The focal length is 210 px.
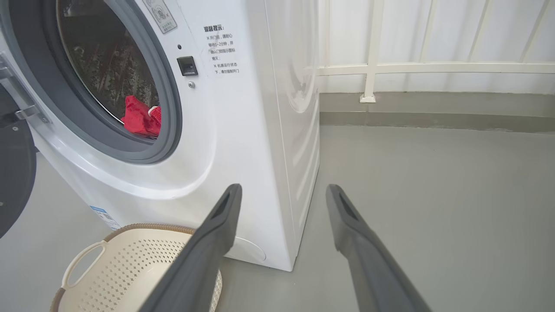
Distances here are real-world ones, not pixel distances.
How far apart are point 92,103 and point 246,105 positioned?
0.411m

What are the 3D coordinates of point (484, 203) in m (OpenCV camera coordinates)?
(0.560, 0.128, 0.539)

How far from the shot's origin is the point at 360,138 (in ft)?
2.852

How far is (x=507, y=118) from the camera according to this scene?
75.7 centimetres

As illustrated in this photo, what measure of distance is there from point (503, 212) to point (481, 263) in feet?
0.611

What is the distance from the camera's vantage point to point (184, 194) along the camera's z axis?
1.292 ft

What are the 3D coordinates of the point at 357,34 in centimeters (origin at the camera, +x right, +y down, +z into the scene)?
(34.2, -50.1, 86.3)

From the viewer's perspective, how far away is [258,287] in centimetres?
45.8

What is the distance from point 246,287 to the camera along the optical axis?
0.462 m

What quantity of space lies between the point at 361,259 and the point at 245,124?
0.211 m

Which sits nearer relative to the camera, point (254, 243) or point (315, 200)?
point (254, 243)

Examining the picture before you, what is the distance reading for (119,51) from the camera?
53.8cm

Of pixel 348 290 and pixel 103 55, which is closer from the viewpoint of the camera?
pixel 348 290

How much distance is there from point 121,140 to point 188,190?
19.2 cm

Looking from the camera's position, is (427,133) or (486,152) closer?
(486,152)

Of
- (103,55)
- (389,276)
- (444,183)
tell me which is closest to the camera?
(389,276)

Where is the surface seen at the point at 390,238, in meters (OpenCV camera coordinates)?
(0.280, 0.200, 0.503)

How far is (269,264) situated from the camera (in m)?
0.464

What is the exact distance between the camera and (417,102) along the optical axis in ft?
3.031

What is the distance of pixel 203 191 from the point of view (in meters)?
0.369

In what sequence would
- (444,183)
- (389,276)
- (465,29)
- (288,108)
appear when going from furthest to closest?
(465,29) > (444,183) > (288,108) > (389,276)

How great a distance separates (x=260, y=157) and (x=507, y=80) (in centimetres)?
123.6

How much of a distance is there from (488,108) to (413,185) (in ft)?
1.765
